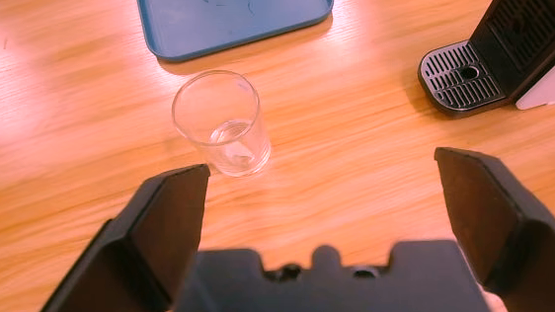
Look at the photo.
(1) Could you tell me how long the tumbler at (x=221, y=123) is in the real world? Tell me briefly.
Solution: Looks like 10.2 cm.
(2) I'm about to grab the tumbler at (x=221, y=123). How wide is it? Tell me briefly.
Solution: About 7.0 cm.
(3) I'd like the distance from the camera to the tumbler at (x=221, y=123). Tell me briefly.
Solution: Looks like 31.5 cm.
